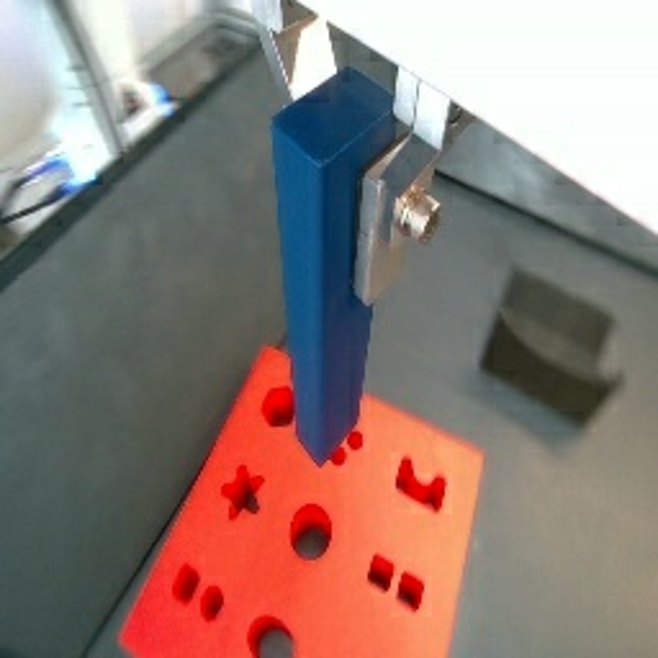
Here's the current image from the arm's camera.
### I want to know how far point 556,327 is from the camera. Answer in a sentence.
Measured from the camera, point 556,327 is 18.8 inches away.

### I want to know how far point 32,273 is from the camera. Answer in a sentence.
Measured from the camera, point 32,273 is 13.0 inches away.

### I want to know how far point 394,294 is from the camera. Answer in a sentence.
Measured from the camera, point 394,294 is 20.5 inches away.

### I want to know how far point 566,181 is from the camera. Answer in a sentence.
Measured from the camera, point 566,181 is 21.8 inches away.

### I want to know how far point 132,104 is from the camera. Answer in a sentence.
Measured from the camera, point 132,104 is 20.8 inches away.

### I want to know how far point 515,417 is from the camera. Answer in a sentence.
Measured from the camera, point 515,417 is 17.2 inches away.

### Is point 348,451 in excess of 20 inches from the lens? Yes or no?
No.

